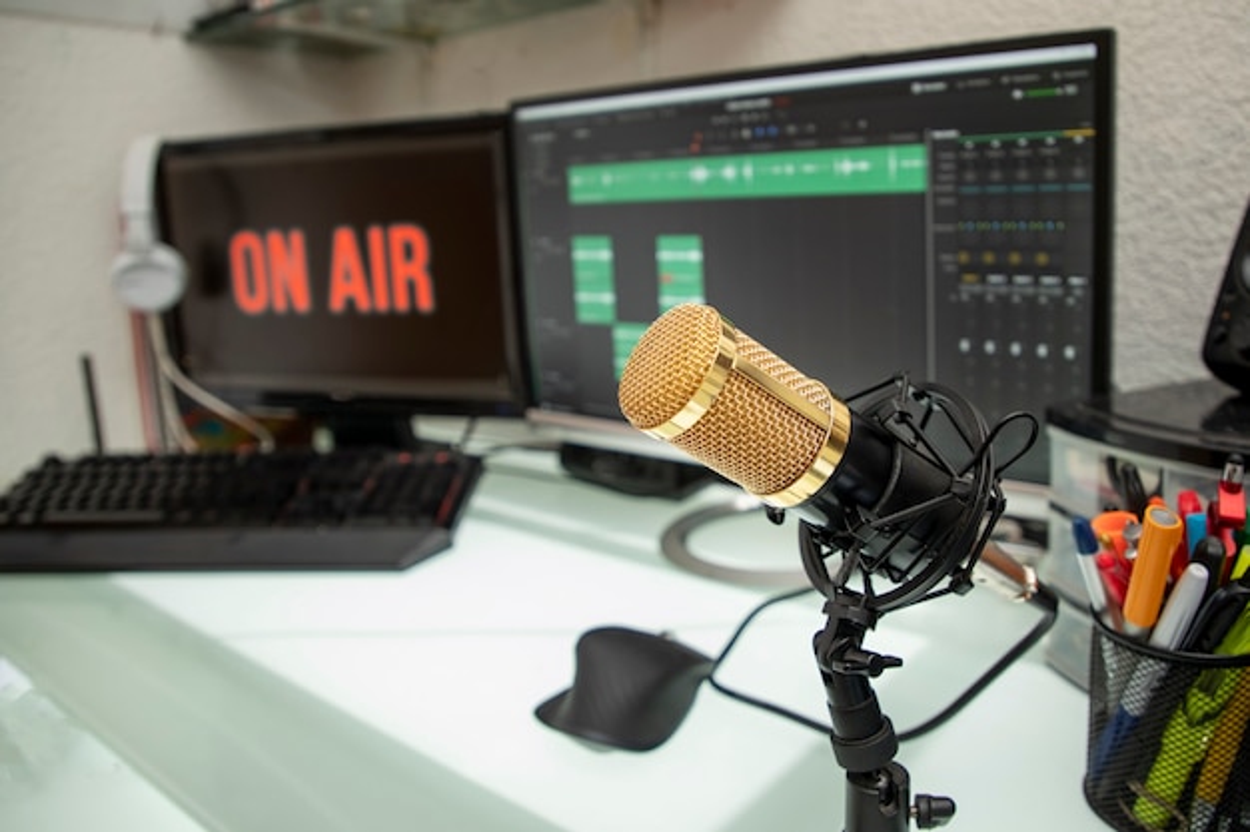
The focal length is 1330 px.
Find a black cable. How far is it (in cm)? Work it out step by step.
Position in the image: (923, 727)
Edge pixels: (707, 679), (1047, 631)
Size in pixels = √((1047 - 707)² + (679 - 631)²) = 343 px
Real size ≈ 21.1 cm
Depth = focal length · real size / size in pixels = 1330 · 21.1 / 343 = 81.8 cm
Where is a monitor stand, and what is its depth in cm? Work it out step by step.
Position in the image: (633, 471)
Edge pixels: (560, 459), (719, 479)
Size in pixels = √((719 - 560)² + (479 - 459)²) = 160 px
Real size ≈ 15.0 cm
Depth = focal length · real size / size in pixels = 1330 · 15.0 / 160 = 124.7 cm
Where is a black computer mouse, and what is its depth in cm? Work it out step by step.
Position in the image: (627, 689)
Edge pixels: (540, 719), (711, 661)
Size in pixels = √((711 - 540)² + (719 - 661)²) = 181 px
Real size ≈ 10.9 cm
Depth = focal length · real size / size in pixels = 1330 · 10.9 / 181 = 80.1 cm
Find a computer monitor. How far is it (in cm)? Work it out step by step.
Position in the image: (829, 222)
Edge pixels: (524, 240), (1111, 210)
Size in pixels = √((1111 - 524)² + (240 - 210)²) = 588 px
Real size ≈ 42.8 cm
Depth = focal length · real size / size in pixels = 1330 · 42.8 / 588 = 96.8 cm
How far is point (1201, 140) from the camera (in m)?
0.967
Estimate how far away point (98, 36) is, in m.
1.396
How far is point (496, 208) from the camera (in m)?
1.219
